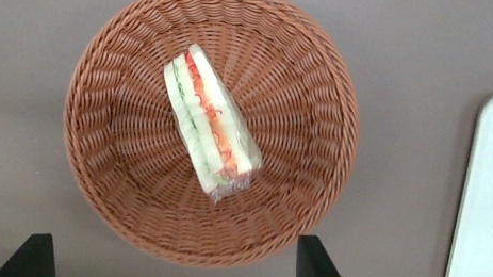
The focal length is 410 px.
Suppose a sheet of paper hides the photo's left half. Would most of the basket near x=111, y=157 be hidden?

yes

To remove the part of the basket near x=111, y=157 from the shot by discarding one half, right or left, which half goes?

left

